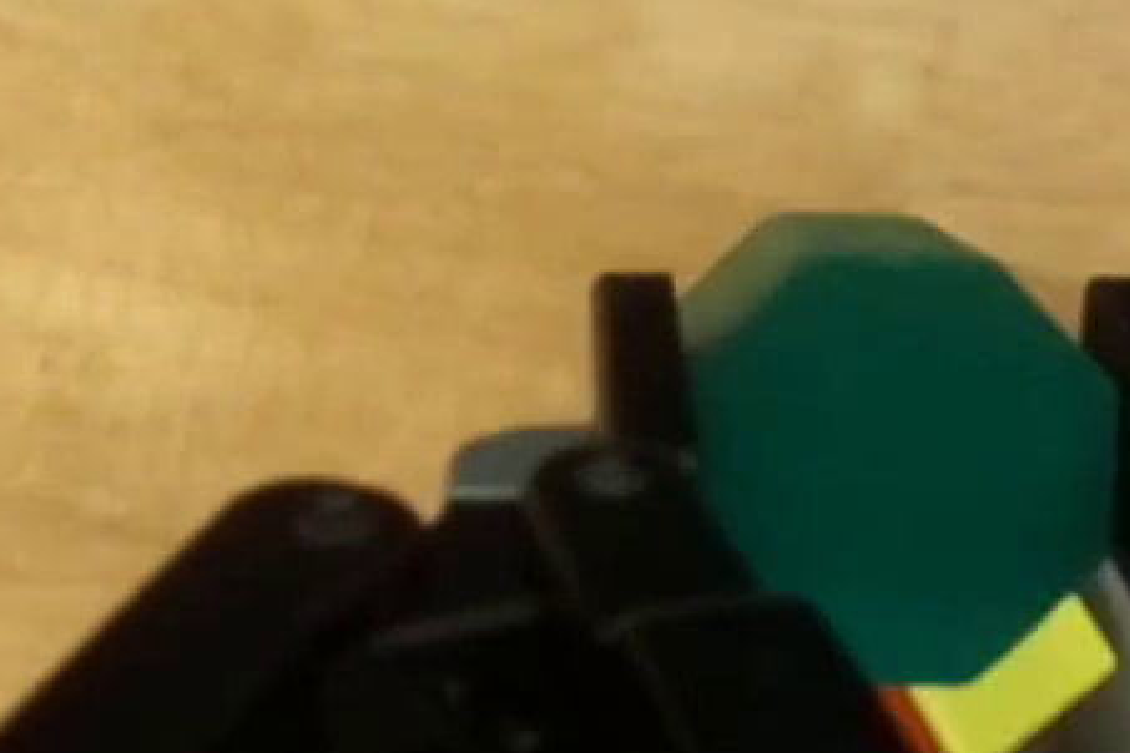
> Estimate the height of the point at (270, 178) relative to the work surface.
It's 0.000 meters up.
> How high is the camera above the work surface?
The camera is at 0.288 meters.
